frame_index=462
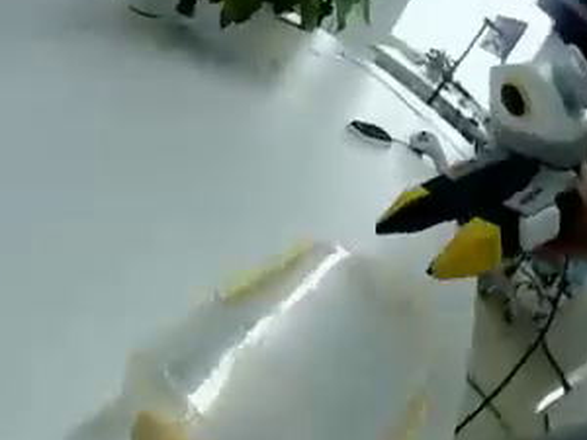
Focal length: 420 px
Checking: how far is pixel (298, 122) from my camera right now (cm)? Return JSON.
{"estimate_cm": 61.5}
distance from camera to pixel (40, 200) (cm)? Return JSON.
{"estimate_cm": 25.6}
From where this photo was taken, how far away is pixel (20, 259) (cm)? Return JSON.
{"estimate_cm": 21.4}
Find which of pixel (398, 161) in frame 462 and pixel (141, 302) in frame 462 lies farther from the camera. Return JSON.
{"estimate": "pixel (398, 161) in frame 462"}
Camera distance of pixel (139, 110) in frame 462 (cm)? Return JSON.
{"estimate_cm": 41.6}
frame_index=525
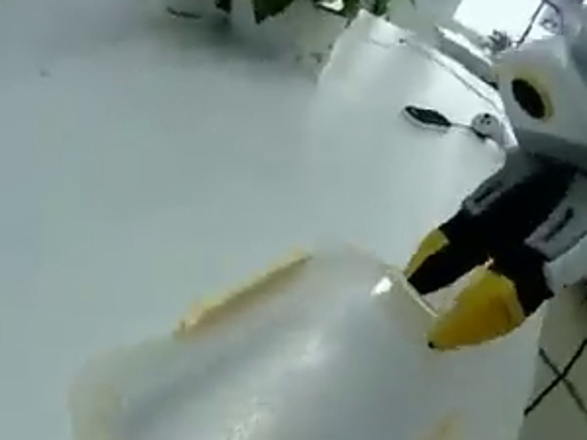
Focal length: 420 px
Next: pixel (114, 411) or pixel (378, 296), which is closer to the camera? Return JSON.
{"estimate": "pixel (114, 411)"}
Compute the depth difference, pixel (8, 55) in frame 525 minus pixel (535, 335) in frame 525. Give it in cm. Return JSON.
{"estimate_cm": 7.0}
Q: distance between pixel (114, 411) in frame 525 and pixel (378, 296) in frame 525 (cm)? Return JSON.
{"estimate_cm": 21.0}
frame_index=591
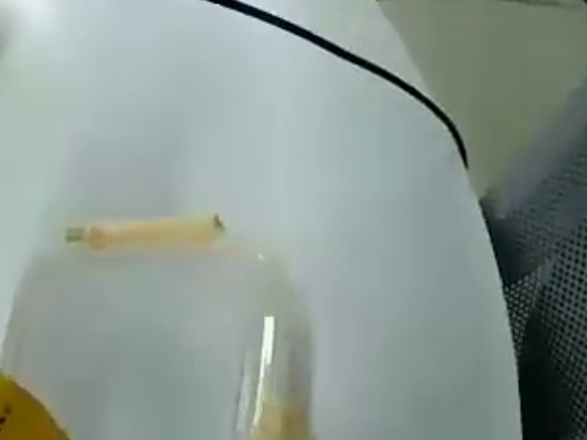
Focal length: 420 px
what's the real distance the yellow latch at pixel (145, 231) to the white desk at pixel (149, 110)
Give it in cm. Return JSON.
{"estimate_cm": 11.0}
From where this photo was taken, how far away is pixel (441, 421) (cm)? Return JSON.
{"estimate_cm": 16.5}
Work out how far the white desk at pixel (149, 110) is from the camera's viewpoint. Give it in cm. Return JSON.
{"estimate_cm": 29.6}
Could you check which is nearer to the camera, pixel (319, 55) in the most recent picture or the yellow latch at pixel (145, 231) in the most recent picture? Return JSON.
{"estimate": "yellow latch at pixel (145, 231) in the most recent picture"}
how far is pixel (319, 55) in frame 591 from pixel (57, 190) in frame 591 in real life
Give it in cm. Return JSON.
{"estimate_cm": 22.0}
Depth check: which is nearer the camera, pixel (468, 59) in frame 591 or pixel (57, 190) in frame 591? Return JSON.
{"estimate": "pixel (57, 190) in frame 591"}
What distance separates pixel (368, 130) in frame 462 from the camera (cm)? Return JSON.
{"estimate_cm": 76.1}
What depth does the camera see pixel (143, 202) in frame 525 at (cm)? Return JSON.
{"estimate_cm": 30.2}
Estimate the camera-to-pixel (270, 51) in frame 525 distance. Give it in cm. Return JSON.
{"estimate_cm": 66.3}
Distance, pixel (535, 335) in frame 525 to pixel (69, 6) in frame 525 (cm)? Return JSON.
{"estimate_cm": 88.7}
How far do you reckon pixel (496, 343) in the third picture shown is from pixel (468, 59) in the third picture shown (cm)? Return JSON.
{"estimate_cm": 166.0}
